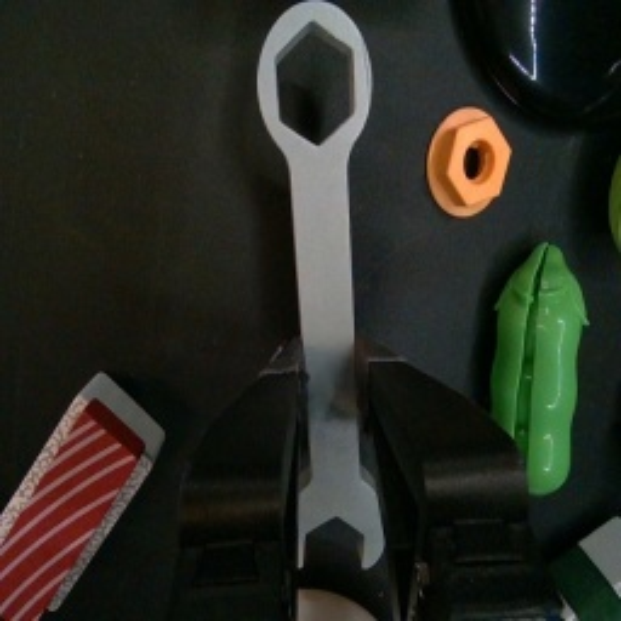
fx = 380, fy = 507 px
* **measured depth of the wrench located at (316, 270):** 11.8 cm
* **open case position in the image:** No open case in view
